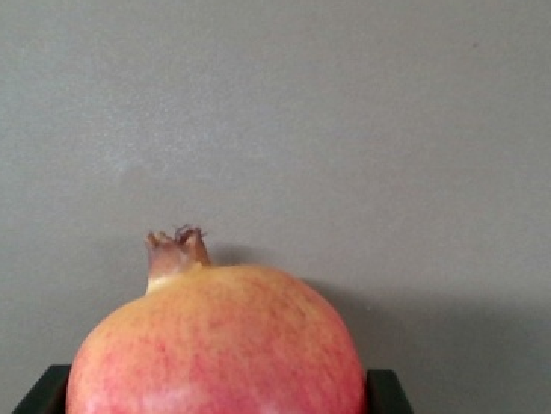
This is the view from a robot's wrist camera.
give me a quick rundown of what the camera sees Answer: A red and yellow pomegranate sits at the bottom of the frame, with its dried crown pointing up and its lower part cut off by the image edge. Black gripper fingers show on either side of it. The background is a plain grey surface with a soft shadow to the right.
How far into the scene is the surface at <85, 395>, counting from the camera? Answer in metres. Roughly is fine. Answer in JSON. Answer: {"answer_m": 0.13}
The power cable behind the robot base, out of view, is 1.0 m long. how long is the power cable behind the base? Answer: The power cable is 1.0 m long.
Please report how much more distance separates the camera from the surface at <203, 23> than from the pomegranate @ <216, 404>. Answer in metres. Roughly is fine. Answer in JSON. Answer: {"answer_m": 0.08}
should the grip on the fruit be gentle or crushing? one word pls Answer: Gentle
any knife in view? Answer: No, no knife visible.
